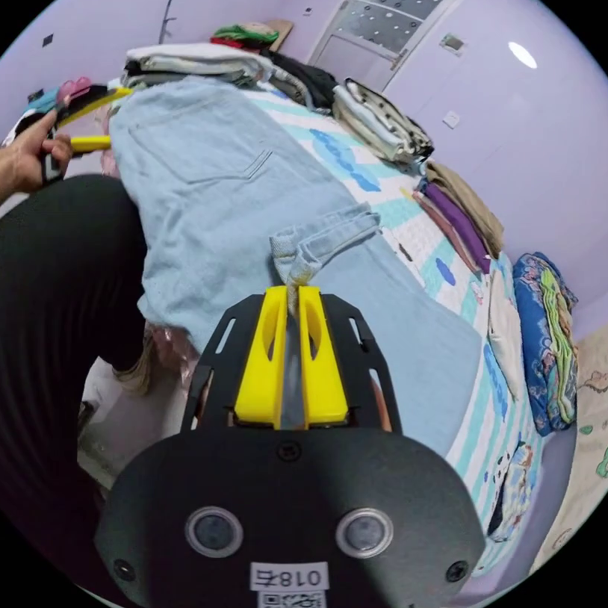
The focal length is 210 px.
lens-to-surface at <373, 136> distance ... 503 mm
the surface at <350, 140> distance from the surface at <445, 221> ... 369 mm
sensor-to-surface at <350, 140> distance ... 514 mm
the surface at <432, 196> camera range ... 483 mm
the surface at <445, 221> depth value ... 502 mm
